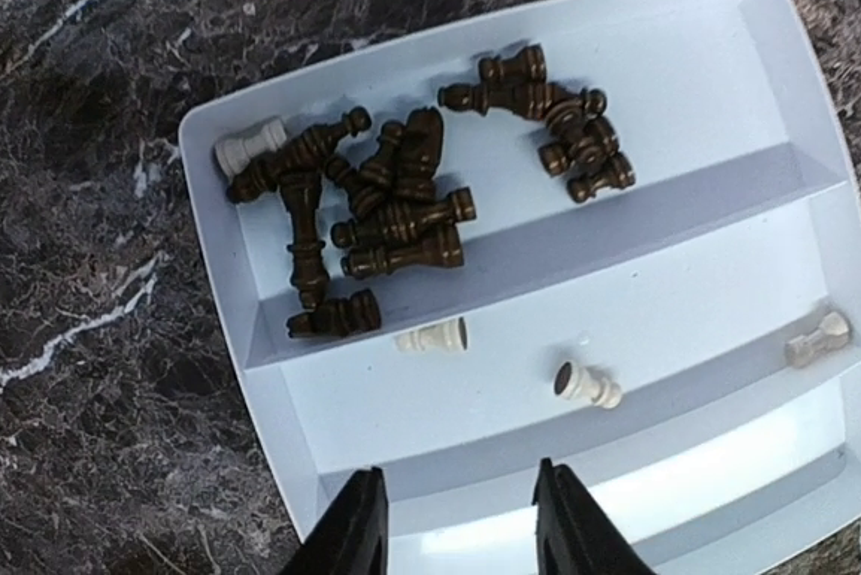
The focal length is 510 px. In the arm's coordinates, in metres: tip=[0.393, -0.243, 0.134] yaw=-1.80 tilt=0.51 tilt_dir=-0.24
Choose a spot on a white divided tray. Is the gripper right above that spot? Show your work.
White divided tray: pixel (676, 283)
Spot straight below the gripper: (458, 374)
Error right in the picture ≈ 0.095 m
Error up in the picture ≈ 0.036 m
Picture right, in the arm's axes = (cos(yaw), sin(yaw)) = (cos(-1.80), sin(-1.80)) = (-0.227, -0.974)
Picture up, in the arm's axes = (-sin(yaw), cos(yaw)) = (0.974, -0.227)
Move = error right · picture right + error up · picture up = 0.095 · (-0.227, -0.974) + 0.036 · (0.974, -0.227) = (0.013, -0.101) m
New position = tip + move = (0.393, -0.243) + (0.013, -0.101) = (0.406, -0.344) m
Length of the move = √(0.013² + (-0.101)²) = 0.102 m
Lined up (within 0.02 m)? 0.102 ≥ 0.02, so no
